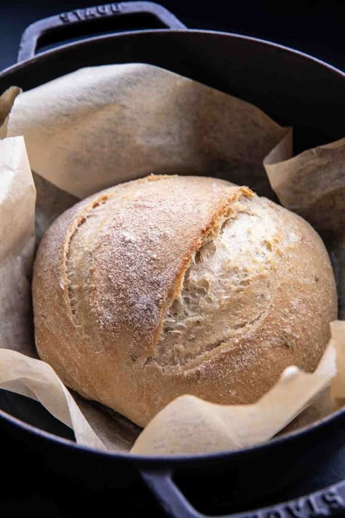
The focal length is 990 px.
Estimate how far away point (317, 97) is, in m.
0.772
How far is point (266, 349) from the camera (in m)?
0.676
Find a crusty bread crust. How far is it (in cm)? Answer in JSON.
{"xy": [144, 280], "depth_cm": 68.5}
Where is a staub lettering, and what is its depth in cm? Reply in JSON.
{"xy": [90, 12], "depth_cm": 78.1}
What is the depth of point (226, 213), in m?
0.718
